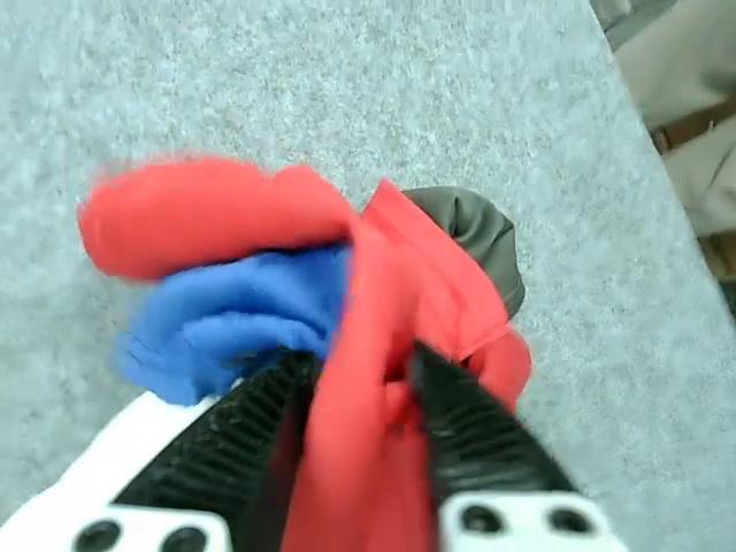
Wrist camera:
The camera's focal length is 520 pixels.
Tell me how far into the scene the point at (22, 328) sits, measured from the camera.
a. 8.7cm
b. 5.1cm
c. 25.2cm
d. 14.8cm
c
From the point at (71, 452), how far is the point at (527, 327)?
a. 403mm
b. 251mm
b
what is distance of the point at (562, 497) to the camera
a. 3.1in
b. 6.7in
a
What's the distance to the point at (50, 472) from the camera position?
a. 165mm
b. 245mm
b
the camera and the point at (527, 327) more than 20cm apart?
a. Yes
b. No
a
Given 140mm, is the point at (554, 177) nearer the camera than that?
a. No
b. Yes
a
